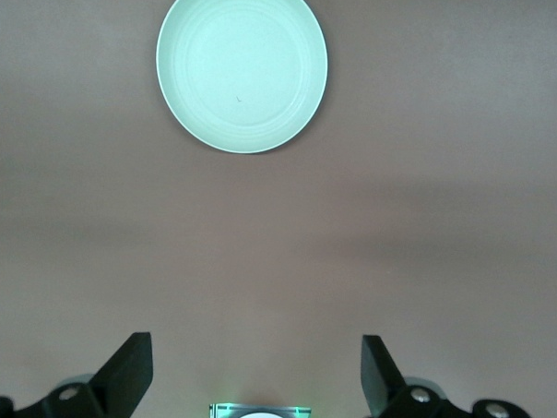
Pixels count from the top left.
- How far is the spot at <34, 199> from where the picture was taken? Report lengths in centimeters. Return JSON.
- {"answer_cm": 55.3}
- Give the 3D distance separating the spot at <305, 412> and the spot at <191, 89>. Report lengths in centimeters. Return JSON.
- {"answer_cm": 61.3}
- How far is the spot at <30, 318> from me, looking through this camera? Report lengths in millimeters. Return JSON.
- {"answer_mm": 617}
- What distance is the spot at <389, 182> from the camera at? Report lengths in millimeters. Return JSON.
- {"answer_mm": 543}
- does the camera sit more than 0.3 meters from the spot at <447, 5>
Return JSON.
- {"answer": true}
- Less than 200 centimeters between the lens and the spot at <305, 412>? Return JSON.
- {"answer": true}
